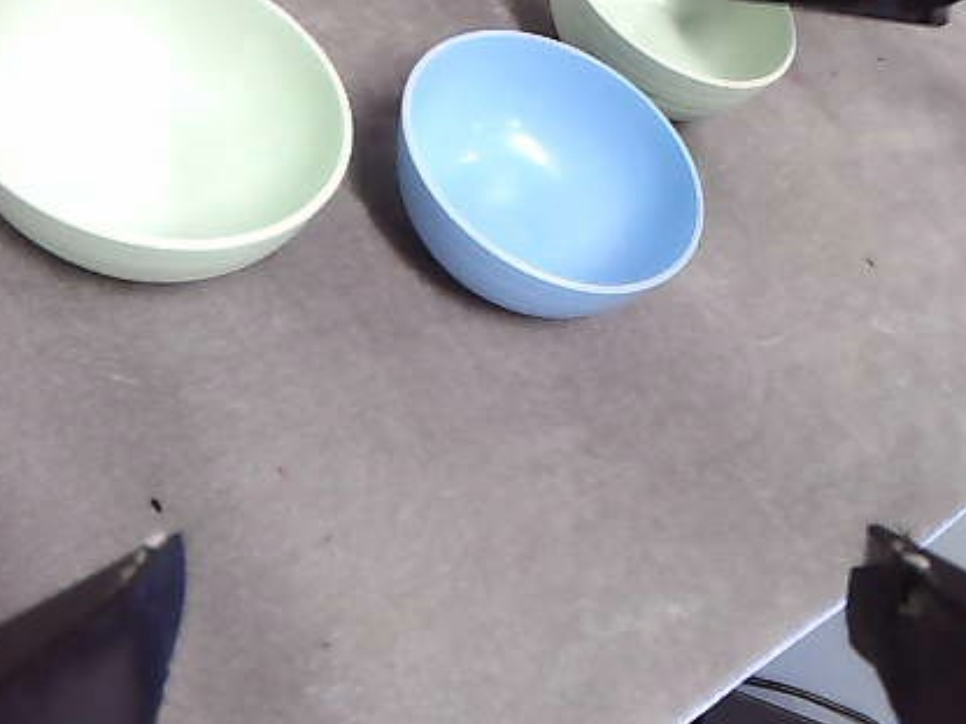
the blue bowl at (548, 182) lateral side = right
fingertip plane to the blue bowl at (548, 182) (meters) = 0.374
